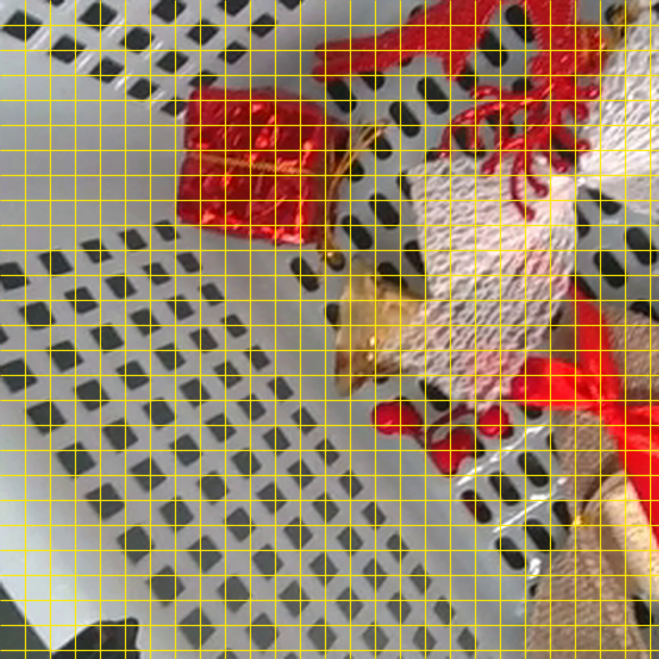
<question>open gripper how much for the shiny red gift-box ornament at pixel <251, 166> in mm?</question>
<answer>39 mm</answer>
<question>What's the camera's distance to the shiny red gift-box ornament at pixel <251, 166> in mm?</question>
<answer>220 mm</answer>
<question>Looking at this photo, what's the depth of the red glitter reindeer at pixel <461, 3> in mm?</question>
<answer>231 mm</answer>
